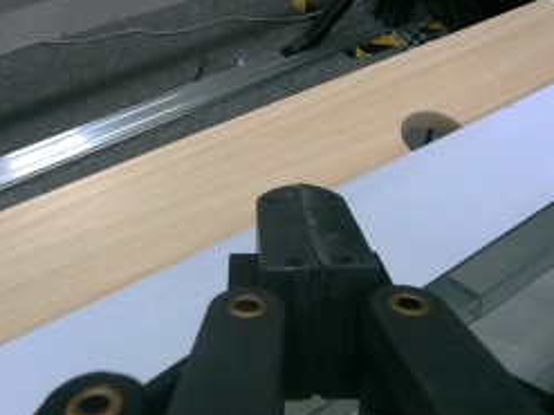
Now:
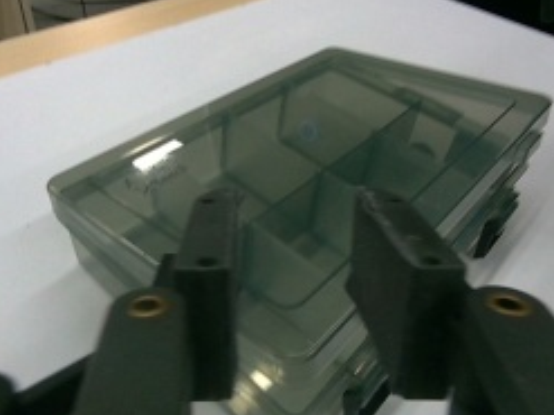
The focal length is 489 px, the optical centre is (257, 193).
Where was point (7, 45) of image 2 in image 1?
[210, 142]
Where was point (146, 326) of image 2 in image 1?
on the gripper
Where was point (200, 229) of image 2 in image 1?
on the gripper
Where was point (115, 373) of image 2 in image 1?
on the gripper
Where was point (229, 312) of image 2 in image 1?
on the gripper
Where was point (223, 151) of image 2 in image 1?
out of view
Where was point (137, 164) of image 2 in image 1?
out of view
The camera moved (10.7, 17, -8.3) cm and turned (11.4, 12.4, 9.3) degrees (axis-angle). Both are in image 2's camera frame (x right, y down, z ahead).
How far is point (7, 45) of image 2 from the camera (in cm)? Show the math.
Match in image 1: (210, 142)
Lens distortion: small
Corrected for the turn = (210, 142) rotated by (-11.4, -12.4, -9.3) degrees = (99, 257)
Shift in y = 257 - 45 = 212 px
Pixels from centre = 257 - 193 = 64 px
Depth = (focal length · move down - pixels from centre · move ahead) / shift = (489 · 17 - 64 · (-8.3)) / 212 = (8313 - (-531.2)) / 212 = 8844.2 / 212 = 41.7 cm
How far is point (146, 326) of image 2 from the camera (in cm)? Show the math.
Match in image 1: it moves with the camera, so can't triangulate
Estimated depth ≈ 6.8 cm
